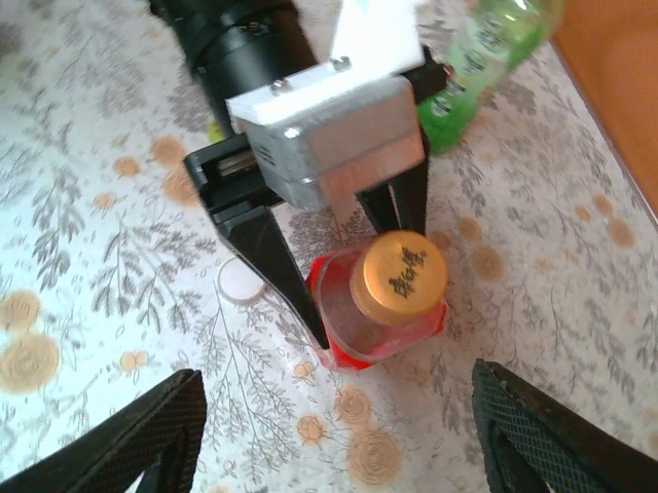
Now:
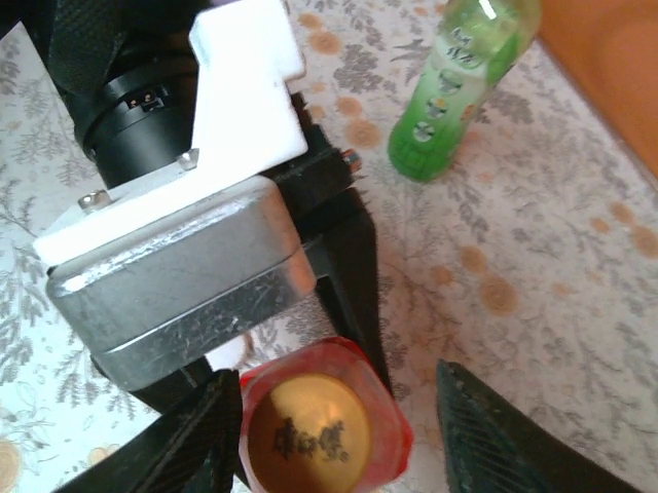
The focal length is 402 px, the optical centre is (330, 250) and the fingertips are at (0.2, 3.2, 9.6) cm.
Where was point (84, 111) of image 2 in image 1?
[202, 32]
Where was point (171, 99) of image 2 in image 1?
[272, 27]
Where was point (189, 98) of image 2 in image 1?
[287, 27]
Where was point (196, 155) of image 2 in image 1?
[348, 60]
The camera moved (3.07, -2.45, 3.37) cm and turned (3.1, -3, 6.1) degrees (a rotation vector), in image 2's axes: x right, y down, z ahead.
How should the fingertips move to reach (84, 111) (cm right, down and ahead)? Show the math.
Match in image 1: (202, 32)
Lens distortion: small
Corrected for the turn = (202, 32) rotated by (-3.1, 3, -6.1) degrees = (208, 76)
Parallax in x = 208 - 84 = 124 px
Pixels from centre = 208 - 330 = -122 px
Depth = (focal length * move right - pixels from centre * move ahead) / parallax = (402 * 3.07 - (-122) * 3.37) / 124 = (1234.14 - (-411.14)) / 124 = 1645.28 / 124 = 13.3 cm
Right of the camera = (x - centre x) * depth / focal length = (84 - 330) * 13.3 / 402 = -8.1 cm
Down from the camera = (y - centre y) * depth / focal length = (111 - 250) * 13.3 / 402 = -4.6 cm
Offset = (right, down, depth) - fingertips = (-8.1, -4.6, 13.3) - (0.2, 3.2, 9.6) = (-8.3, -7.8, 3.7) cm
Between the fingers? no
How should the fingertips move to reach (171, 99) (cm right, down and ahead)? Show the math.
Match in image 1: (272, 27)
Lens distortion: small
Corrected for the turn = (272, 27) rotated by (-3.1, 3, -6.1) degrees = (273, 62)
Parallax in x = 273 - 171 = 102 px
Pixels from centre = 273 - 330 = -57 px
Depth = (focal length * move right - pixels from centre * move ahead) / parallax = (402 * 3.07 - (-57) * 3.37) / 102 = (1234.14 - (-192.09)) / 102 = 1426.23 / 102 = 14.0 cm
Right of the camera = (x - centre x) * depth / focal length = (171 - 330) * 14.0 / 402 = -5.5 cm
Down from the camera = (y - centre y) * depth / focal length = (99 - 250) * 14.0 / 402 = -5.3 cm
Offset = (right, down, depth) - fingertips = (-5.5, -5.3, 14.0) - (0.2, 3.2, 9.6) = (-5.7, -8.5, 4.4) cm
Between the fingers? no
